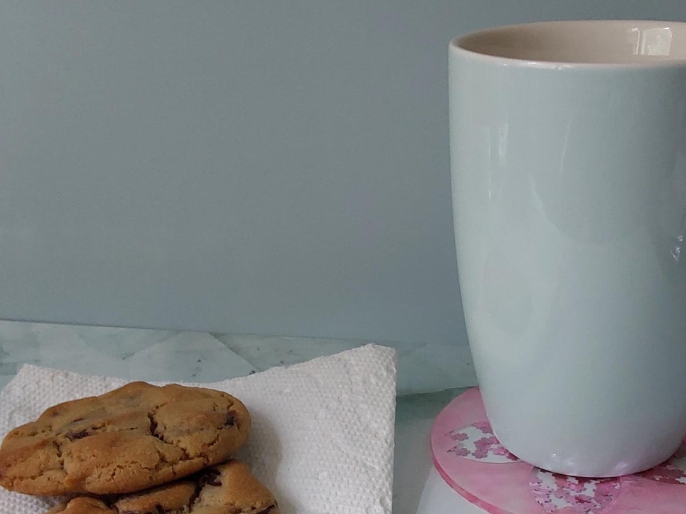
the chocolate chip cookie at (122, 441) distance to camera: 16.2in
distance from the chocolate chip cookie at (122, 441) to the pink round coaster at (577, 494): 5.2in
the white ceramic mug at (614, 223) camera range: 15.4in
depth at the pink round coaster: 17.0in
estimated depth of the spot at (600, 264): 15.6in
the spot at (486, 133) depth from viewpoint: 15.6in
